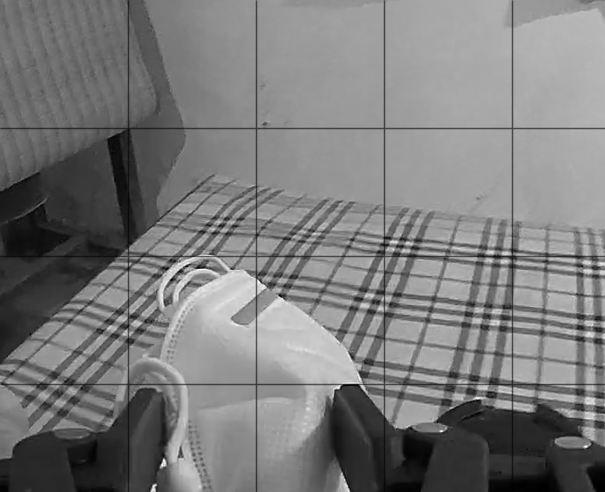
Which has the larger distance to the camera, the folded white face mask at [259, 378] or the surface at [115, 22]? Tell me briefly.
The surface at [115, 22] is more distant.
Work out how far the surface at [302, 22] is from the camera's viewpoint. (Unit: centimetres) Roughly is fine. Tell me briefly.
Roughly 108cm from the viewpoint.
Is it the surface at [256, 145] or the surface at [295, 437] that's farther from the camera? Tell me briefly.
The surface at [256, 145], it's more distant.
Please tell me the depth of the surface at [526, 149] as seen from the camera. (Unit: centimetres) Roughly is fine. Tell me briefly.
Estimated at 103cm.
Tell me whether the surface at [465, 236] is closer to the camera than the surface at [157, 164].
Yes.
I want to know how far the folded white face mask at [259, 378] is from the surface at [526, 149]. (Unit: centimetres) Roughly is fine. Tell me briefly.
Close to 99cm.
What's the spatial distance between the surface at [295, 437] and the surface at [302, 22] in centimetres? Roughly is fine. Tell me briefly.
About 104cm, straight-line.
